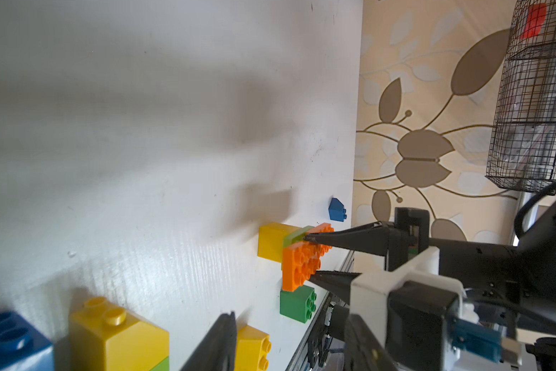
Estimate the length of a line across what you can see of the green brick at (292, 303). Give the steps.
Physical span ≈ 4.7 cm
Edges: (280, 303), (315, 304)
Apparent span = √((315 − 280)² + (304 − 303)²) = 35 px
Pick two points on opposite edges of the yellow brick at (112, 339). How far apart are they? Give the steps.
Physical span ≈ 3.8 cm
Edges: (73, 370), (140, 318)
Apparent span = √((140 − 73)² + (370 − 318)²) = 85 px
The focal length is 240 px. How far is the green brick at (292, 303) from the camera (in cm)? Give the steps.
Distance from the camera = focal length × physical span ÷ apparent span = 240 × 4.7 ÷ 35 = 32.2 cm
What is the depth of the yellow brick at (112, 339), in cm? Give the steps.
Distance from the camera = focal length × physical span ÷ apparent span = 240 × 3.8 ÷ 85 = 10.7 cm
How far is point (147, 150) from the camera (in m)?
0.139
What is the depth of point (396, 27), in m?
0.623
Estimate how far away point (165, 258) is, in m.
0.158
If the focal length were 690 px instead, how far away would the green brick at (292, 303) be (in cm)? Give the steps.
Distance from the camera = focal length × physical span ÷ apparent span = 690 × 4.7 ÷ 35 = 92.7 cm
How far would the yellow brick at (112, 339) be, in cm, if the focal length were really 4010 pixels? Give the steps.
Distance from the camera = focal length × physical span ÷ apparent span = 4010 × 3.8 ÷ 85 = 179.3 cm
